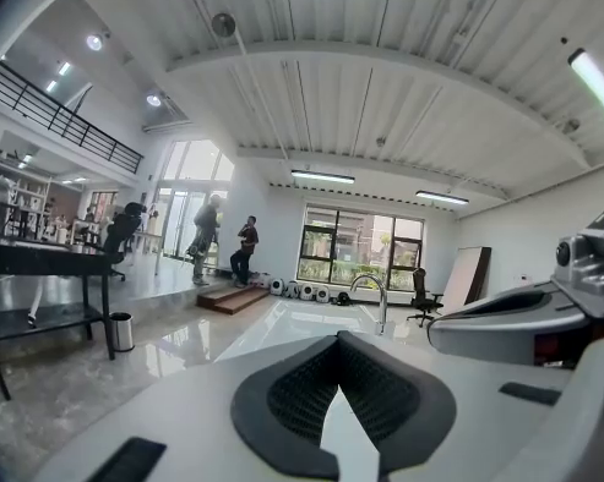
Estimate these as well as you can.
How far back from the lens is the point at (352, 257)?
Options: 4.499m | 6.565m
4.499m
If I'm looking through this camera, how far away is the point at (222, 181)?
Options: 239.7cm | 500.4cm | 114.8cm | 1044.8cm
500.4cm
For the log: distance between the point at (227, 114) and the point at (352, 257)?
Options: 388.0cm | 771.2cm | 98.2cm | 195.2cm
388.0cm
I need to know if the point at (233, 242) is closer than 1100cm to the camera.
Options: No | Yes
Yes
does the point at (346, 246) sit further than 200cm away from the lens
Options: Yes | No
Yes
